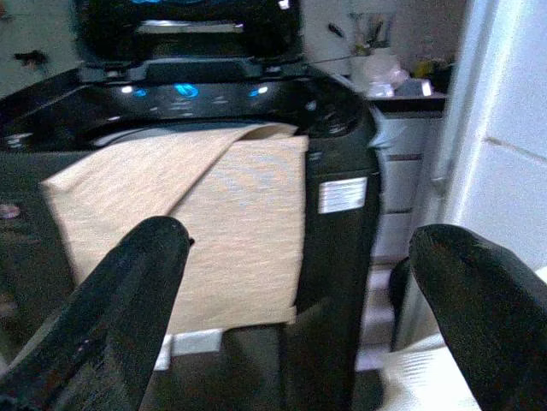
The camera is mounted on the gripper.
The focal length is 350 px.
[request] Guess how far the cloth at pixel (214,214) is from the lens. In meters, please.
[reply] 0.403
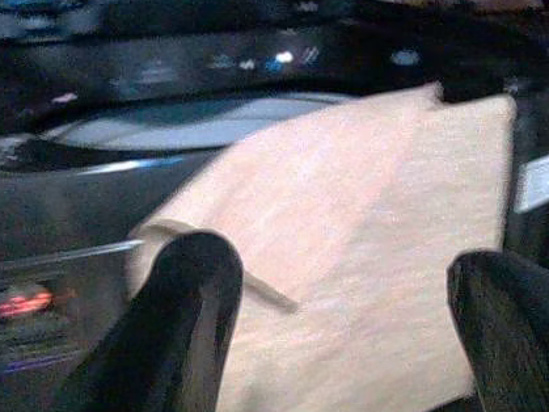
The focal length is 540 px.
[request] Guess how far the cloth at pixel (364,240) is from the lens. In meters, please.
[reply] 0.335
